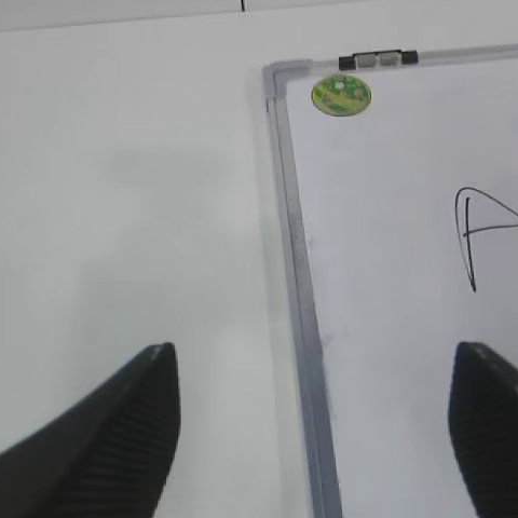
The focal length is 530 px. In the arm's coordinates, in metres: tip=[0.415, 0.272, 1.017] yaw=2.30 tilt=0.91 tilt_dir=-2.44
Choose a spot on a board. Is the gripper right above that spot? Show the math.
Board: at (473, 209)
Spot straight below the gripper: (296, 489)
Gap right in the picture ~ 0.130 m
Gap up in the picture ~ 0.194 m
Picture right, in the arm's axes = (cos(yaw), sin(yaw)) = (cos(2.30), sin(2.30)) = (-0.666, 0.746)
Picture up, in the arm's axes = (-sin(yaw), cos(yaw)) = (-0.746, -0.666)
Move = gap right * picture right + gap up * picture up = 0.130 * (-0.666, 0.746) + 0.194 * (-0.746, -0.666) = (-0.231, -0.032) m
Goal = tip + move = (0.415, 0.272) + (-0.231, -0.032) = (0.184, 0.240) m
Length of the move = sqrt((-0.231)**2 + (-0.032)**2) = 0.233 m
Lined up (within 0.02 m)? 0.233 >= 0.02, so no
